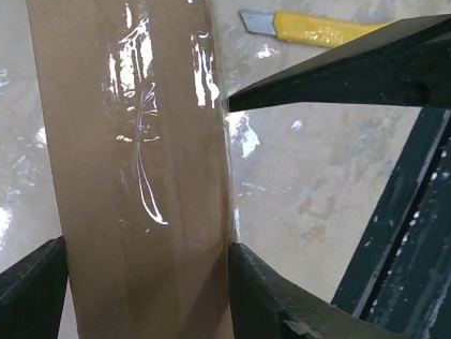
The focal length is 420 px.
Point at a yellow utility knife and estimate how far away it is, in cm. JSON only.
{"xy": [318, 31], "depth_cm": 36.5}
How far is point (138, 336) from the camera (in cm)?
15.0
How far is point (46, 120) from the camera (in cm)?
14.2
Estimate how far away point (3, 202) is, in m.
0.323
